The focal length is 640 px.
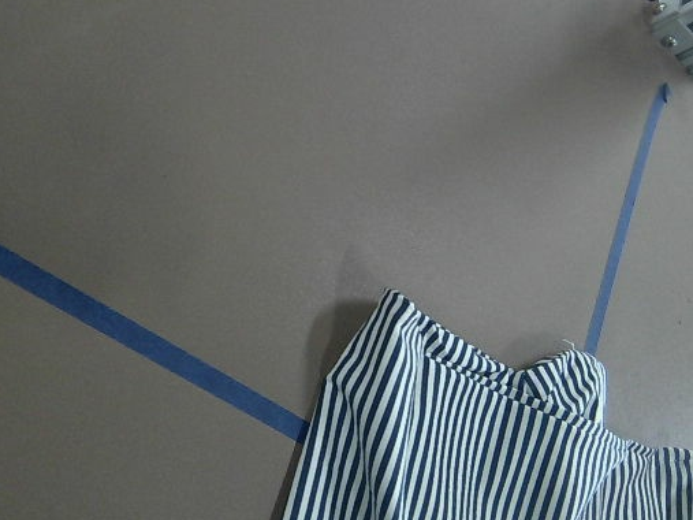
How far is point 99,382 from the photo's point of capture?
0.24m

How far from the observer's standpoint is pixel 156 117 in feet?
0.90

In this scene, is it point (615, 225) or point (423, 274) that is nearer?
point (423, 274)

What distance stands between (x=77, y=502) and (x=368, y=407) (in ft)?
0.40

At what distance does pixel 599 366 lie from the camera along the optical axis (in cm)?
38.2

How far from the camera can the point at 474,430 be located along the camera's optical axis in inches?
12.97

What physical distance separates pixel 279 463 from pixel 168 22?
0.20 meters

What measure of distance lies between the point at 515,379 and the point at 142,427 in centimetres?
19.9

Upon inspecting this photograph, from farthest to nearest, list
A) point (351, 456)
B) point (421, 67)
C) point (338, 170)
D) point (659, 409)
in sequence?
point (659, 409), point (421, 67), point (338, 170), point (351, 456)

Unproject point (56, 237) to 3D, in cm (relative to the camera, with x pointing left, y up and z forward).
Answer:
(11.4, 0.9, 24.6)

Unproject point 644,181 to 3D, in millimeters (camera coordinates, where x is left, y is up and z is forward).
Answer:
(-206, 55, 446)

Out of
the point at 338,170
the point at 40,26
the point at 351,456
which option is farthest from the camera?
the point at 338,170

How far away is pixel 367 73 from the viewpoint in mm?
339

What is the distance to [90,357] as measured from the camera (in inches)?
9.65

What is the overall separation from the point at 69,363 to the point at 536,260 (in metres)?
0.26

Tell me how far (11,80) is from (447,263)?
0.22 metres

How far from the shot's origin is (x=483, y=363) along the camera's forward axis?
0.34 metres

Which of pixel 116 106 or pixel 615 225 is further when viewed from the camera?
pixel 615 225

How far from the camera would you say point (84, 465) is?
0.779 ft

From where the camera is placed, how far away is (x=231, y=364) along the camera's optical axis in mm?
274

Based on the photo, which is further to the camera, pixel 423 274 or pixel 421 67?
pixel 421 67

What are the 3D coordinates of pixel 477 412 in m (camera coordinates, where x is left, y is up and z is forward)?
(-0.067, -0.078, 0.331)

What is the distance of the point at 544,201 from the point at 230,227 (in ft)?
0.67
